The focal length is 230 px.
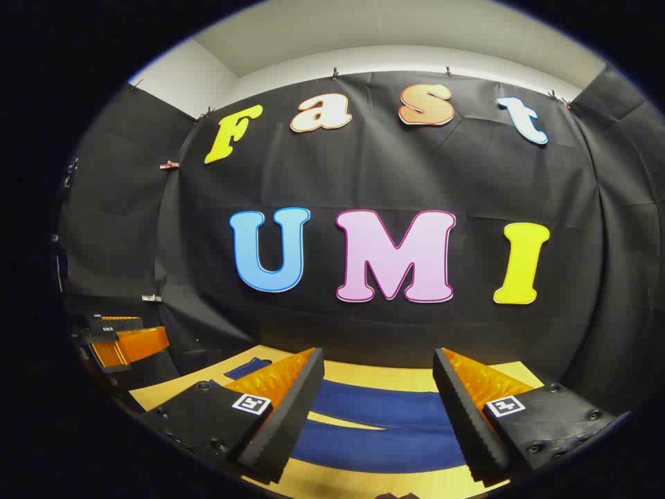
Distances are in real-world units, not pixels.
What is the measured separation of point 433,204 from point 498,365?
0.753m

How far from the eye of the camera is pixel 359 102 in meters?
0.692

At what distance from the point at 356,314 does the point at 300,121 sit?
2.837 feet

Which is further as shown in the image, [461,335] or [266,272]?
[266,272]

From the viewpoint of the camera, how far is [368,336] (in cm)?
68.5

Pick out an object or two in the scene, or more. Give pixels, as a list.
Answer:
- jeans (378,433)
- tabletop (343,485)

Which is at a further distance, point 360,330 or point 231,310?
point 231,310

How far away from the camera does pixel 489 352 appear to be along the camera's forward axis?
0.574m

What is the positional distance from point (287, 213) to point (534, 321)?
98.1 centimetres

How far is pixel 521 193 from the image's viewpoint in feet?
1.601

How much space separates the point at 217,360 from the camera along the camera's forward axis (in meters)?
0.738

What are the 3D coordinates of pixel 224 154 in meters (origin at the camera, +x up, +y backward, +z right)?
(0.499, -0.872, -0.532)

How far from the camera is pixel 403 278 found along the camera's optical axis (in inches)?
24.10

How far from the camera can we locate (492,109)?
0.503m

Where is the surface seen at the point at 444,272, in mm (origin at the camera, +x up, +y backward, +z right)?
(-76, -577, 319)

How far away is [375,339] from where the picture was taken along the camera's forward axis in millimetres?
680

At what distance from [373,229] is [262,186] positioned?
0.464 meters
